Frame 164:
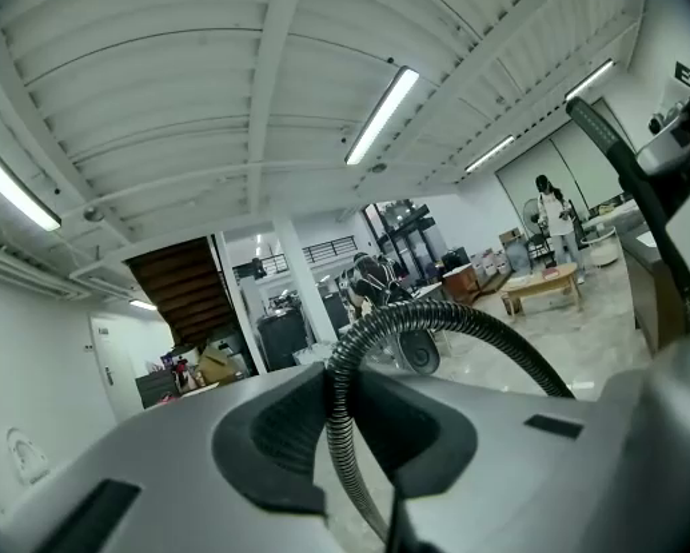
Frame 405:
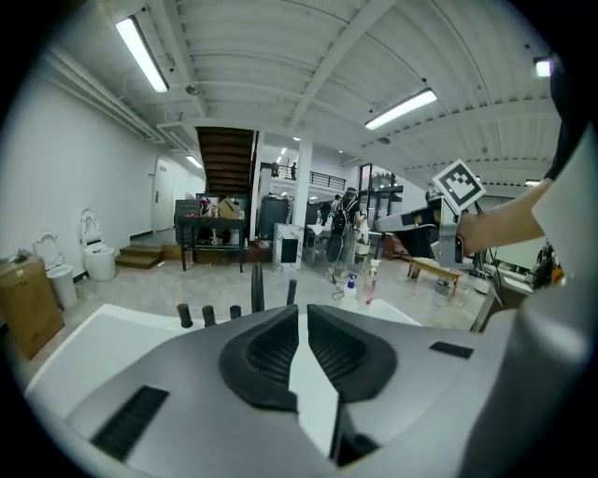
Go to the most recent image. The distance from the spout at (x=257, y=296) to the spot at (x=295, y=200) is 8 ft.
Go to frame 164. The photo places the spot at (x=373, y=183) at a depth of 11 ft.
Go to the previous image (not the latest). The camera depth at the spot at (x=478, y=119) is 8 ft.
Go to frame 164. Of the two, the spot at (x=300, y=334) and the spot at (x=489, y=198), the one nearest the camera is the spot at (x=300, y=334).
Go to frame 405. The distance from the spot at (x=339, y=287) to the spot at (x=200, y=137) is 13 ft.
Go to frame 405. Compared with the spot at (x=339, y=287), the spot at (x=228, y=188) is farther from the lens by 6 ft.
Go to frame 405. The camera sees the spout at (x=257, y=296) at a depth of 1 ft.
